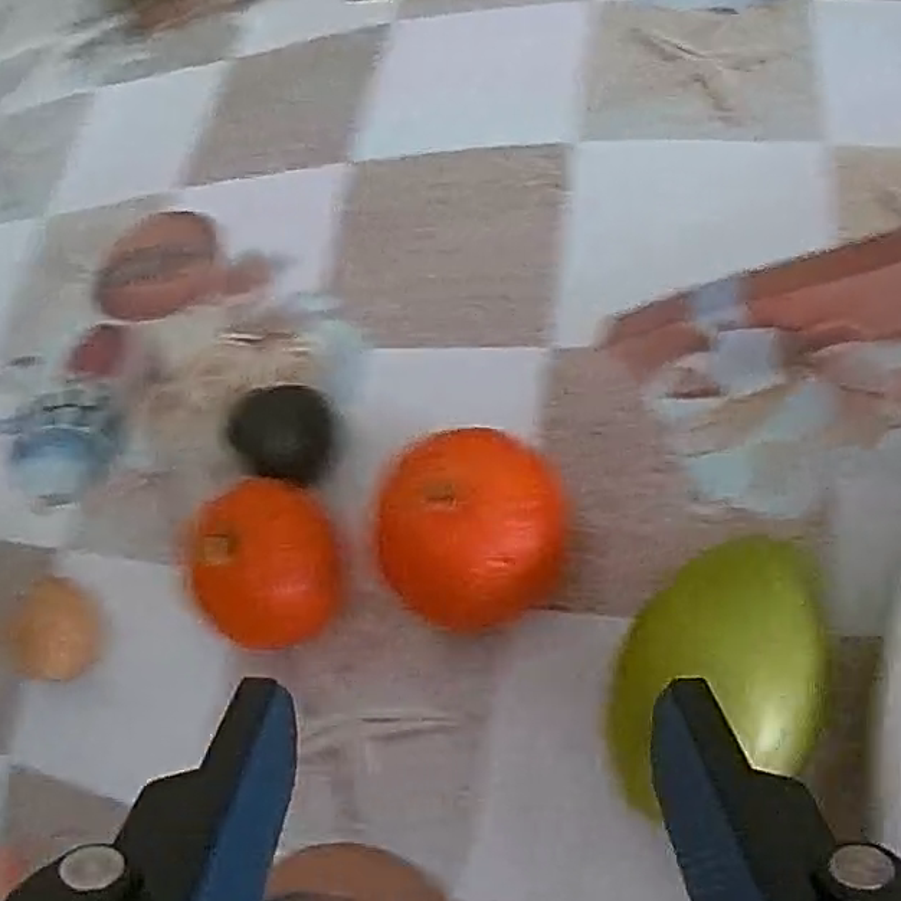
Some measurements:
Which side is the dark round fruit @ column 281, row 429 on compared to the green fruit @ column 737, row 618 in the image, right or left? Left
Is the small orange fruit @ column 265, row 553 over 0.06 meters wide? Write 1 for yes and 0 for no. 0
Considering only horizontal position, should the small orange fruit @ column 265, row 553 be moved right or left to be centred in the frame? Right
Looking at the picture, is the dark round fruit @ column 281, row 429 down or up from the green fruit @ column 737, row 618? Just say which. Up
